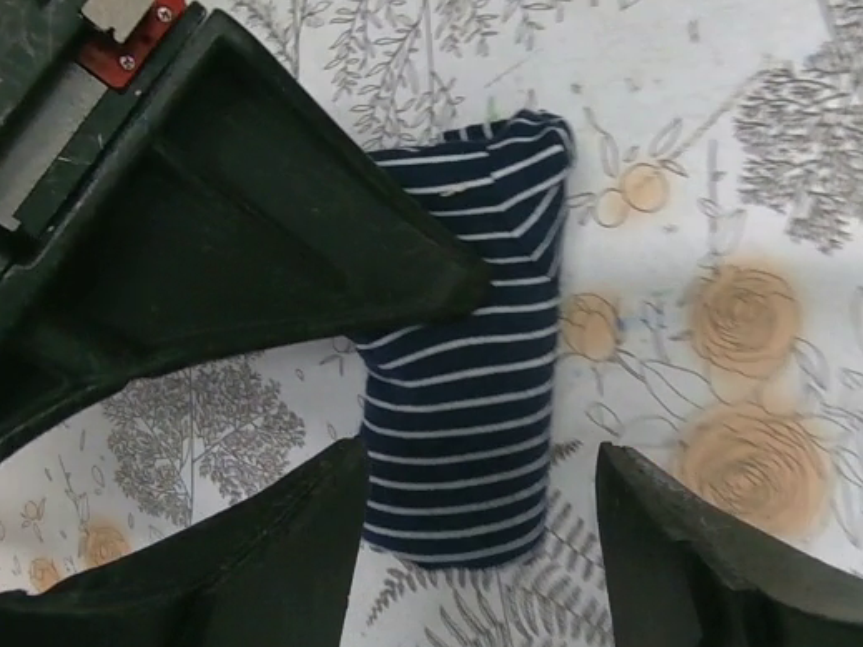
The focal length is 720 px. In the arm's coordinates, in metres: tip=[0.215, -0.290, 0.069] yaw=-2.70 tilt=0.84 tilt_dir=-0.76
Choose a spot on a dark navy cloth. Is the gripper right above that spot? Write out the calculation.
Dark navy cloth: pixel (456, 424)
Where the gripper would land: (534, 431)
Offset right in the image ~ -0.017 m
Offset up in the image ~ 0.002 m
Image right, in the arm's axes = (cos(yaw), sin(yaw)) = (cos(-2.70), sin(-2.70)) = (-0.904, -0.427)
Image up, in the arm's axes = (-sin(yaw), cos(yaw)) = (0.427, -0.904)
Move = offset right * image right + offset up * image up = -0.017 * (-0.904, -0.427) + 0.002 * (0.427, -0.904) = (0.016, 0.005) m
New position = tip + move = (0.215, -0.290) + (0.016, 0.005) = (0.231, -0.285) m
Length of the move = sqrt(0.016**2 + 0.005**2) = 0.017 m
Lined up (within 0.02 m)? 0.017 < 0.02, so yes
